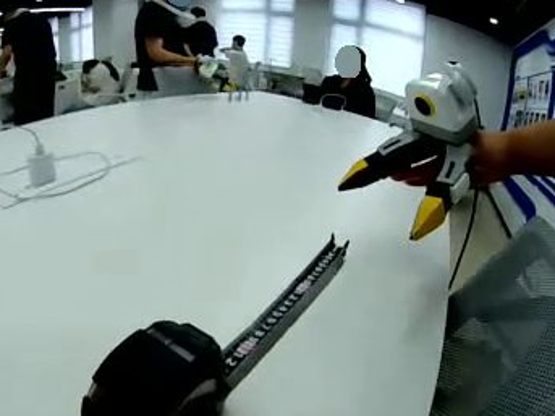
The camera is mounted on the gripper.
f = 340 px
How much distance separates the camera from the charger at pixel (x=42, y=170)? Report lengths in cm. Tell me briefly.
I'd say 46.0cm.
What depth does the camera see pixel (x=94, y=216) at? Report lengths in cm. Tell me briefly.
The camera is 40.6cm from pixel (x=94, y=216).
Judging by depth only, is the case at pixel (x=154, y=397) nearer to the viewer than pixel (x=292, y=331)?
yes
Does the camera see pixel (x=72, y=135) from a shorter distance than pixel (x=96, y=118)?
yes
i need the depth for pixel (x=122, y=272)
Report lengths in cm. Tell me briefly.
31.3cm.
Assess if pixel (x=258, y=47) is at a larger distance from the camera than pixel (x=426, y=363).
yes
